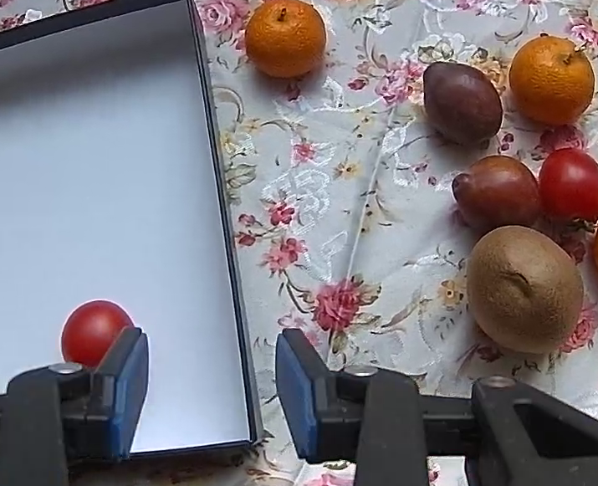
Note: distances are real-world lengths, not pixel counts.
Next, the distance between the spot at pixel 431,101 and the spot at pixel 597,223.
They're about 9.6 cm apart.
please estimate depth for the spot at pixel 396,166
Roughly 29.2 cm.
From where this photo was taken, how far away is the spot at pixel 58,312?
Close to 28.1 cm.
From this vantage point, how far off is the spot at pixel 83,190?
The spot at pixel 83,190 sits about 29.8 cm away.
